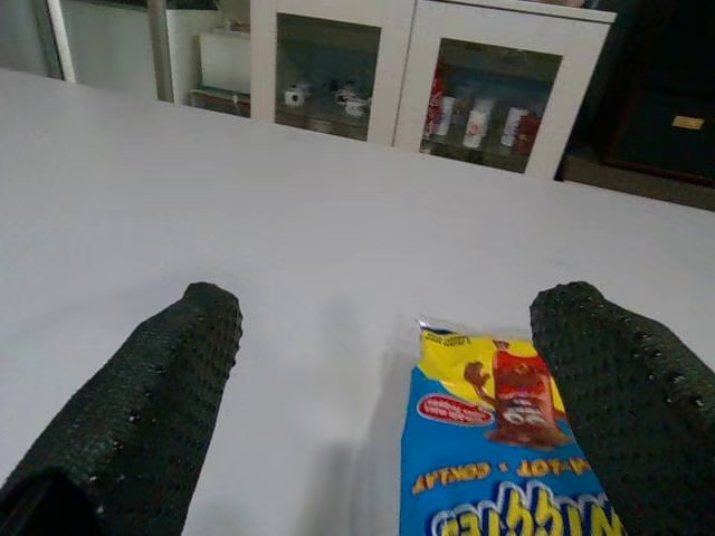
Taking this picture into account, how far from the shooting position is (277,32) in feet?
3.193

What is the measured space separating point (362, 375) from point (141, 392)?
0.167 meters

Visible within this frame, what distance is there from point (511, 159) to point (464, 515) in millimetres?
912

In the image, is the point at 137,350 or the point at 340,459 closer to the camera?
the point at 137,350

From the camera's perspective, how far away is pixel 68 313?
232 mm

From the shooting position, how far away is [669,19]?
31.50 inches

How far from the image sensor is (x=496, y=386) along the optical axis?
0.614 ft

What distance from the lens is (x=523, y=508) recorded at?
0.446 feet

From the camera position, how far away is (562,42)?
83.3 centimetres

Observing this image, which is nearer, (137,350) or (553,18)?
(137,350)

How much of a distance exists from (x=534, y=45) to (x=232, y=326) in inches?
36.80

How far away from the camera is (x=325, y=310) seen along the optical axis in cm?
25.8

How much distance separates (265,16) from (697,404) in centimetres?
107.4

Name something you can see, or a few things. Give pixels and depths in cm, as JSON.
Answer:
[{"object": "snack packet", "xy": [508, 448], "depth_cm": 15.8}]

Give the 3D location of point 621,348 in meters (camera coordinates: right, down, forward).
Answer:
(0.043, 0.014, 0.074)

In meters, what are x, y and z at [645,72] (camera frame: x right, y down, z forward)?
(0.534, -0.356, 0.837)

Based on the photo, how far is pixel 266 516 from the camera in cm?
15.4

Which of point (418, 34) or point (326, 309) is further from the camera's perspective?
point (418, 34)
